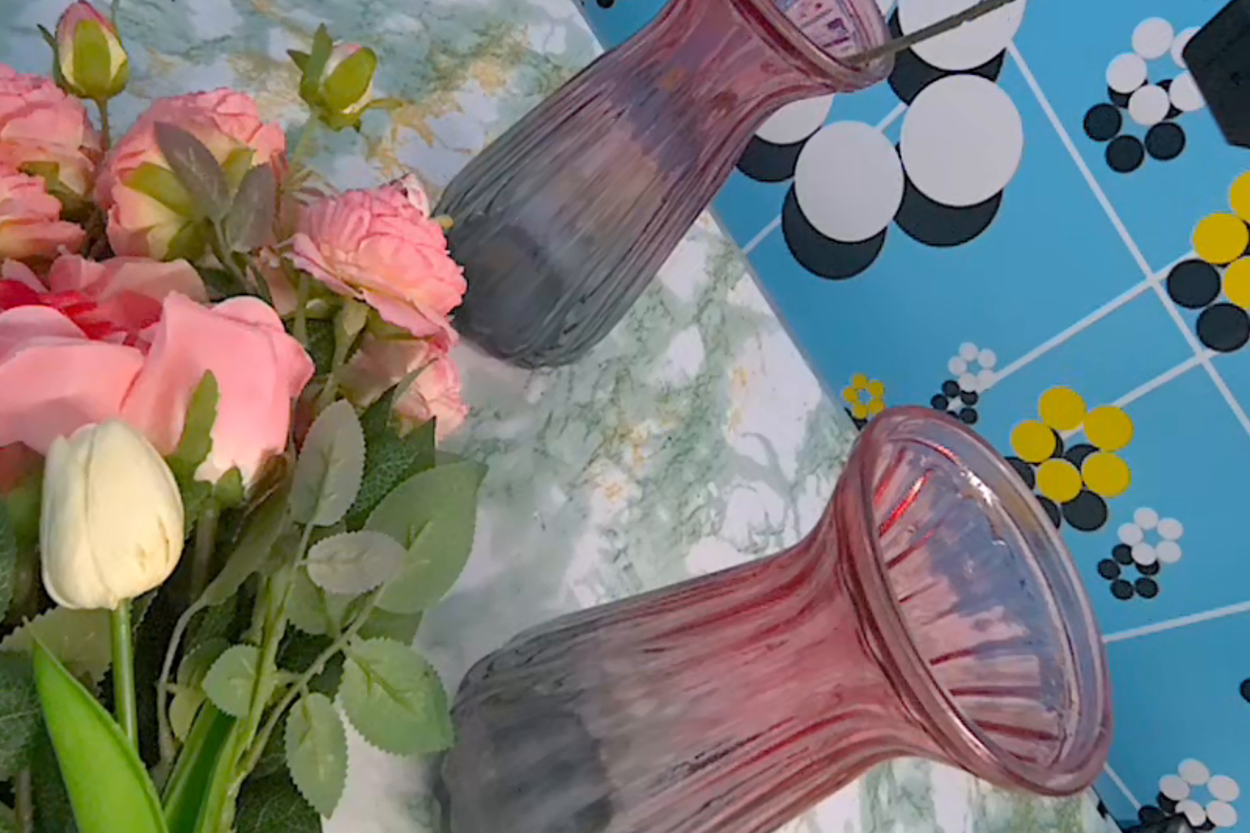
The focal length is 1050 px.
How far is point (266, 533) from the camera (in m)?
0.316
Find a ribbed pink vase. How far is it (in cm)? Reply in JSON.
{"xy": [682, 716], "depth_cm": 30.7}
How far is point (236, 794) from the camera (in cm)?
31.1
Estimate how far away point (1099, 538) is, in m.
0.690
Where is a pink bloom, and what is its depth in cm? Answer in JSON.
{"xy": [369, 241], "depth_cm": 36.4}
